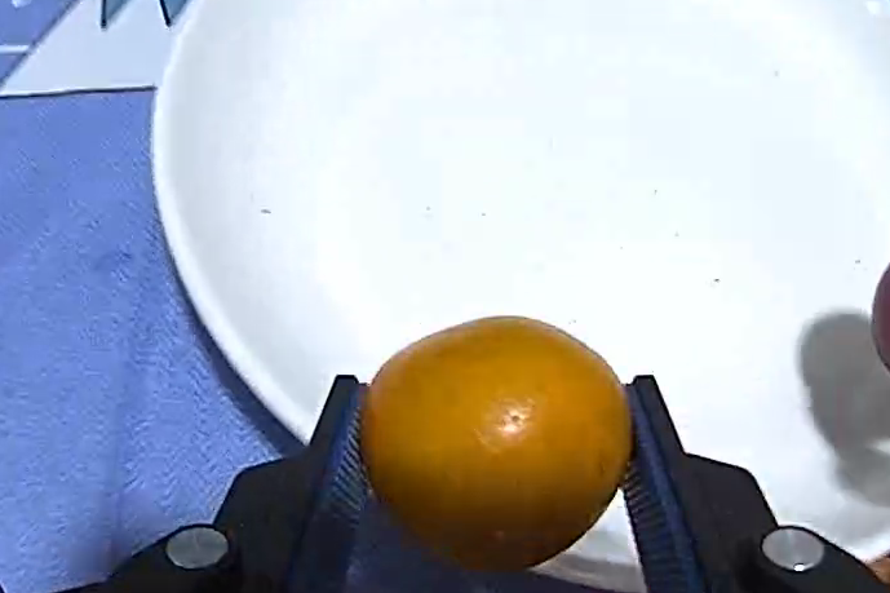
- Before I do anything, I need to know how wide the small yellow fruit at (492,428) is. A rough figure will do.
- about 3 centimeters
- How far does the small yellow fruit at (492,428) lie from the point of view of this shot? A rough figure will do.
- about 10 centimeters
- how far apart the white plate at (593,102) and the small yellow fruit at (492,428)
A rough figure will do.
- about 16 centimeters
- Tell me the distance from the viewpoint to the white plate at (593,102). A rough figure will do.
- about 25 centimeters
